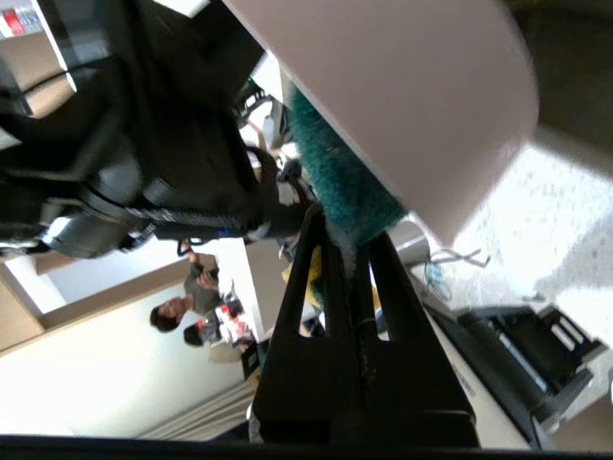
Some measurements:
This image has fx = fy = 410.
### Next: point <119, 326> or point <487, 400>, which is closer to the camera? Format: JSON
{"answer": "point <487, 400>"}

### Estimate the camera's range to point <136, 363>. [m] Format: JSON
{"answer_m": 3.94}

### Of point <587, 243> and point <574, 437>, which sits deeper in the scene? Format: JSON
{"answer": "point <574, 437>"}

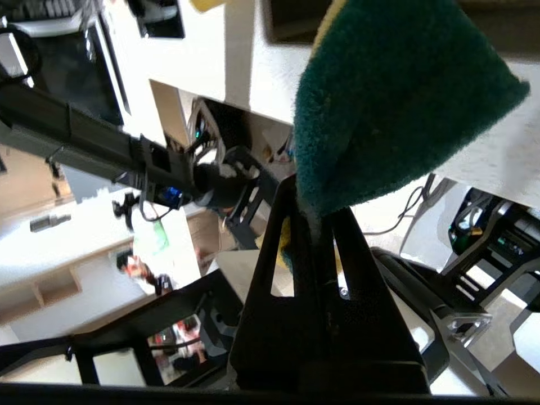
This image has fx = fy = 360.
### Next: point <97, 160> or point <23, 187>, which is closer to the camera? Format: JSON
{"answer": "point <97, 160>"}

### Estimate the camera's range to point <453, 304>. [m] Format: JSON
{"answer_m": 0.76}

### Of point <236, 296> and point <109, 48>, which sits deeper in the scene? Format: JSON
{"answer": "point <109, 48>"}

